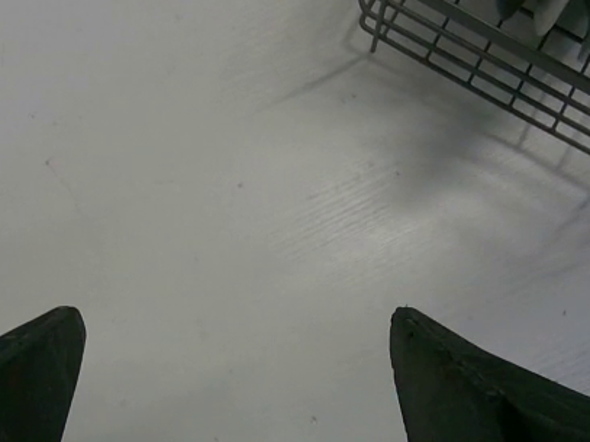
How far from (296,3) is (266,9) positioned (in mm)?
20

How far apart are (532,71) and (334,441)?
267 mm

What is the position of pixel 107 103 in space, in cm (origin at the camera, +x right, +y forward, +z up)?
(-12.0, 35.9, 7.5)

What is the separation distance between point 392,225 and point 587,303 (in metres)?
0.133

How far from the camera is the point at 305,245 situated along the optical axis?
1.171ft

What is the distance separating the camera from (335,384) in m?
0.346

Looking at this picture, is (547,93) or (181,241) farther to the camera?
(547,93)

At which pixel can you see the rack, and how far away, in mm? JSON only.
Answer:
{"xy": [483, 55], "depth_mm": 316}

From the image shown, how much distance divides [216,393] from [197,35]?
0.748 ft

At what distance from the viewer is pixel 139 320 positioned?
1.122ft

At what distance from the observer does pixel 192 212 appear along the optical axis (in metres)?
0.354

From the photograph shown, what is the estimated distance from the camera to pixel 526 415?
0.259ft

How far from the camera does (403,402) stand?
13.7 centimetres

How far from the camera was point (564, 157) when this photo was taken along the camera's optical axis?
37.8 cm

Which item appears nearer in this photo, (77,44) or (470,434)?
(470,434)

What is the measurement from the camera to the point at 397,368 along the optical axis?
14.4 cm

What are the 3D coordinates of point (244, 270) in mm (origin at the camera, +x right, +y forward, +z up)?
(-32, 352, -31)

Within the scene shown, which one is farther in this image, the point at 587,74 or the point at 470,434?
the point at 587,74
